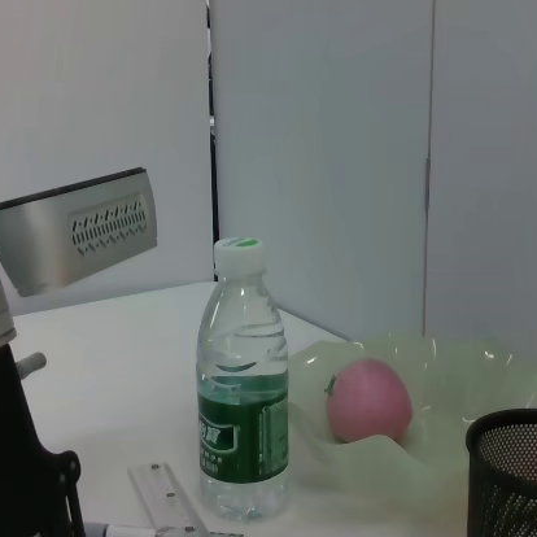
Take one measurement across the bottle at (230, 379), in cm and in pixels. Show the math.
Physical span ≈ 5.7 cm
Edge pixels: (197, 379), (287, 379)
Span in the image = 287 - 197 = 90 px
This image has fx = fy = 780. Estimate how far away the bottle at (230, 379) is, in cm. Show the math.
Depth = focal length * physical span / span in the image = 780 * 5.7 / 90 = 49.4 cm
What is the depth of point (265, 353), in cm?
49.2
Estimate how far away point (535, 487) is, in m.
0.36
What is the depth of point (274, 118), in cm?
89.0
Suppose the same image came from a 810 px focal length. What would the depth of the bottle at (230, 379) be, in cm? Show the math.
Depth = focal length * physical span / span in the image = 810 * 5.7 / 90 = 51.3 cm
